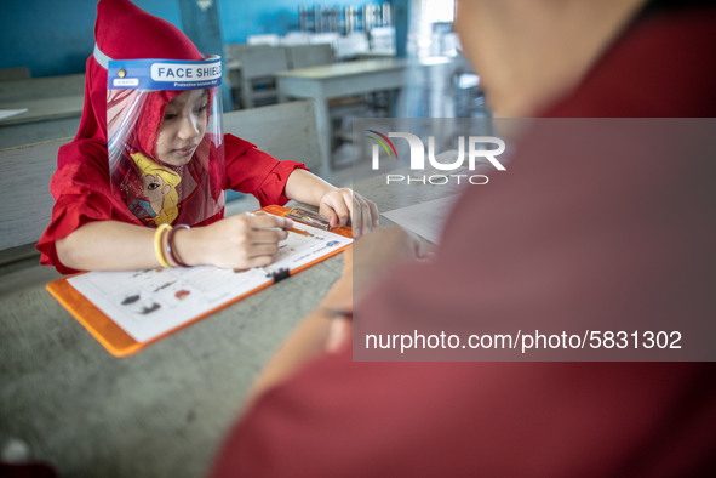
[request] Check whether the orange clipboard near (121, 336) lies at a greater depth than the yellow bracelet near (160, 244). (Y/N)
[reply] N
[request] closest to cam between the clipboard clip near (309, 217) and the surface at (78, 357)?
[reply] surface at (78, 357)
[request] Depth-wise, the white worksheet paper near (190, 285) or the desk near (347, 86): which comes first?
[reply] white worksheet paper
